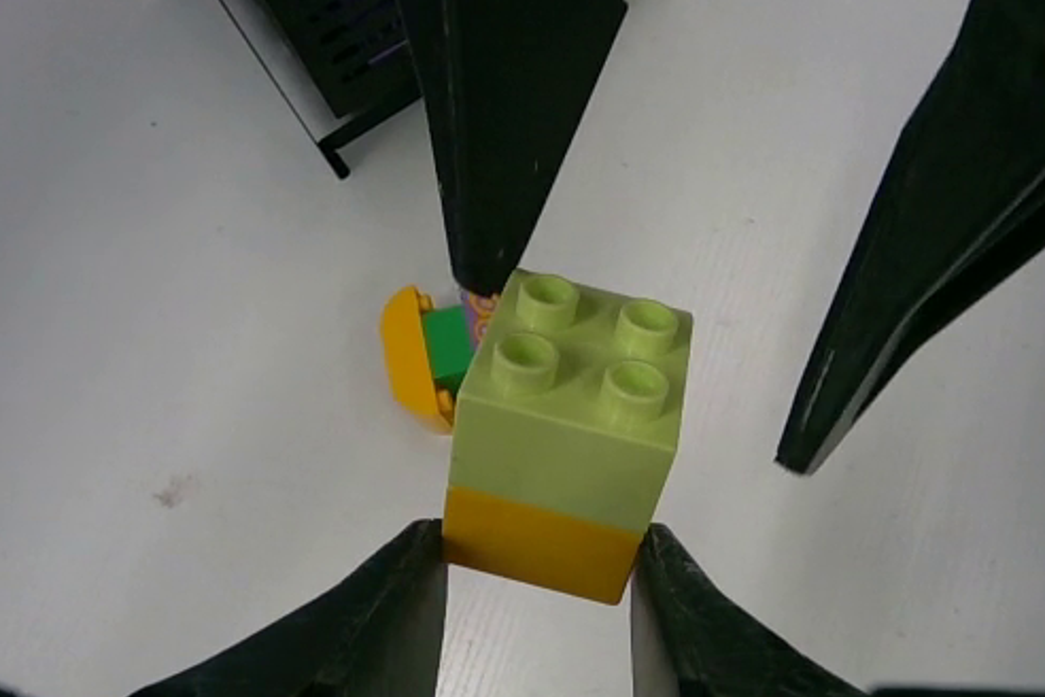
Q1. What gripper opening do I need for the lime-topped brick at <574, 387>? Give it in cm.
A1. 3.1 cm

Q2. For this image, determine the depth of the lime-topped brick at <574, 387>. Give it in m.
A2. 0.119 m

